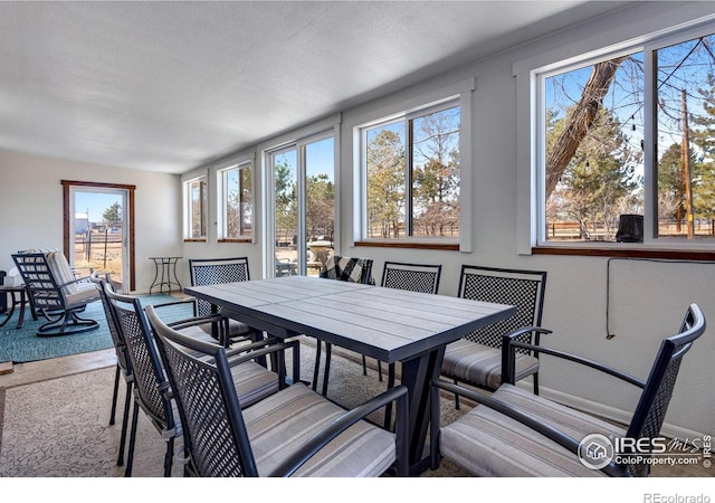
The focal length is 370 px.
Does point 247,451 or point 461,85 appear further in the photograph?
point 461,85

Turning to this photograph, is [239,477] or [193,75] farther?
[193,75]

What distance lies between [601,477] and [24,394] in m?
3.41

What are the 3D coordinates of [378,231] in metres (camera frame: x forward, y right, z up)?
(3.76, 0.21, 0.20)

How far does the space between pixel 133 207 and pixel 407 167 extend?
5907 mm

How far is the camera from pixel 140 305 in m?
1.27

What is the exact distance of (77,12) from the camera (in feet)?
6.96

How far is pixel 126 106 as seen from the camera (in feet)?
12.1

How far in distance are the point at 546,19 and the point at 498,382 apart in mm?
2148

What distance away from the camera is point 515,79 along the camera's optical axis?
2.58 metres

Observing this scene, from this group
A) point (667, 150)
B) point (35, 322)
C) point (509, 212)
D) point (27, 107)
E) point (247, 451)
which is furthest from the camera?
point (35, 322)

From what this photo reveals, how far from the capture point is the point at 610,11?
7.05ft

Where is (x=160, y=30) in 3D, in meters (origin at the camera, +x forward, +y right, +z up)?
(2.32, -1.24, 1.39)

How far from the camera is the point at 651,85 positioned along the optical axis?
6.96ft

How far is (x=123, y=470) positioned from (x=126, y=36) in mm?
2529

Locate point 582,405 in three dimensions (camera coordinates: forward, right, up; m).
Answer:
(2.34, 1.43, -0.97)

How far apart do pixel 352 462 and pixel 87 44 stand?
9.92 feet

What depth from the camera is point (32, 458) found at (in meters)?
1.81

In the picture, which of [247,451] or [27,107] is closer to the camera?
[247,451]

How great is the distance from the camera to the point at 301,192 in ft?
15.4

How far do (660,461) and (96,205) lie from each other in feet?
26.7

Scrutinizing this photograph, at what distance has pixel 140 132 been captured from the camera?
4.61 m

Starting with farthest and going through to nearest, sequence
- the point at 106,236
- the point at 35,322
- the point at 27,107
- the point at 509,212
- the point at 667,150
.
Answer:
the point at 106,236 > the point at 35,322 > the point at 27,107 > the point at 509,212 > the point at 667,150
